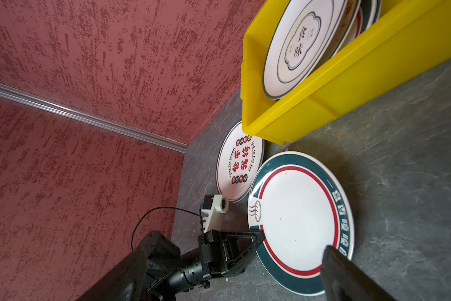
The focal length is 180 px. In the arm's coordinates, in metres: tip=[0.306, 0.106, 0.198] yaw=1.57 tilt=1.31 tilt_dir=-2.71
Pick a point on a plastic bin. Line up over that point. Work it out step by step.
Plastic bin: at (421, 31)
Going straight down, the gripper lands at: (387, 269)
Gap right in the picture ≈ 0.119 m
Gap up in the picture ≈ 0.146 m
Picture right, in the arm's axes = (cos(yaw), sin(yaw)) = (cos(1.57), sin(1.57)) = (0.001, 1.000)
Picture up, in the arm's axes = (-sin(yaw), cos(yaw)) = (-1.000, 0.001)
Move = gap right × picture right + gap up × picture up = 0.119 × (0.001, 1.000) + 0.146 × (-1.000, 0.001) = (-0.146, 0.119) m
Target = tip + move = (0.306, 0.106) + (-0.146, 0.119) = (0.160, 0.225) m
Distance to move = √((-0.146)² + 0.119²) = 0.188 m
Lined up before moving (within 0.02 m)? 0.188 ≥ 0.02, so no
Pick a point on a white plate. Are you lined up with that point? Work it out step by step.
White plate: at (299, 209)
Going straight down, the gripper lands at: (387, 269)
Gap right in the picture ≈ -0.075 m
Gap up in the picture ≈ 0.076 m
Picture right, in the arm's axes = (cos(yaw), sin(yaw)) = (cos(1.57), sin(1.57)) = (0.001, 1.000)
Picture up, in the arm's axes = (-sin(yaw), cos(yaw)) = (-1.000, 0.001)
Move = gap right × picture right + gap up × picture up = -0.075 × (0.001, 1.000) + 0.076 × (-1.000, 0.001) = (-0.076, -0.075) m
Target = tip + move = (0.306, 0.106) + (-0.076, -0.075) = (0.230, 0.031) m
Distance to move = √((-0.076)² + (-0.075)²) = 0.107 m
Lined up (within 0.02 m)? 0.107 ≥ 0.02, so no
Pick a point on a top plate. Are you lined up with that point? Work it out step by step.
Top plate: at (317, 21)
Going straight down, the gripper lands at: (387, 269)
Gap right in the picture ≈ 0.067 m (measured in the arm's xy plane; from this camera angle, the point appears left of the landing spot)
Gap up in the picture ≈ 0.266 m
Picture right, in the arm's axes = (cos(yaw), sin(yaw)) = (cos(1.57), sin(1.57)) = (0.001, 1.000)
Picture up, in the arm's axes = (-sin(yaw), cos(yaw)) = (-1.000, 0.001)
Move = gap right × picture right + gap up × picture up = 0.067 × (0.001, 1.000) + 0.266 × (-1.000, 0.001) = (-0.266, 0.067) m
Target = tip + move = (0.306, 0.106) + (-0.266, 0.067) = (0.040, 0.173) m
Distance to move = √((-0.266)² + 0.067²) = 0.274 m
Lined up (within 0.02 m)? 0.274 ≥ 0.02, so no
